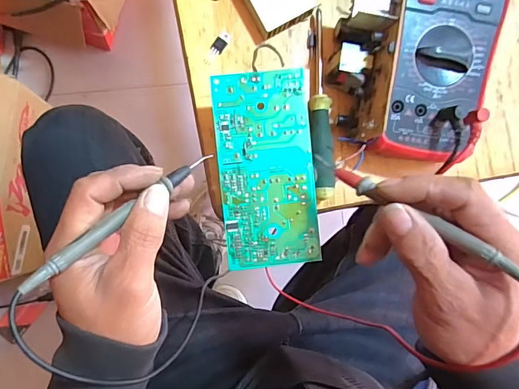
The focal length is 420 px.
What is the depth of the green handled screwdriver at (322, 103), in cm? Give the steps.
Opposite edges: (312, 16), (327, 199)
Physical size across the view ≈ 15.2 cm
Size in pixels = √((327 - 312)² + (199 - 16)²) = 184 px
Depth = focal length × physical size / size in pixels = 420 × 15.2 / 184 = 34.7 cm
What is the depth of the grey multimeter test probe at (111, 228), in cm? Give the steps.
Opposite edges: (17, 296), (208, 155)
Physical size across the view ≈ 14.7 cm
Size in pixels = √((208 - 17)² + (296 - 155)²) = 237 px
Depth = focal length × physical size / size in pixels = 420 × 14.7 / 237 = 26.1 cm
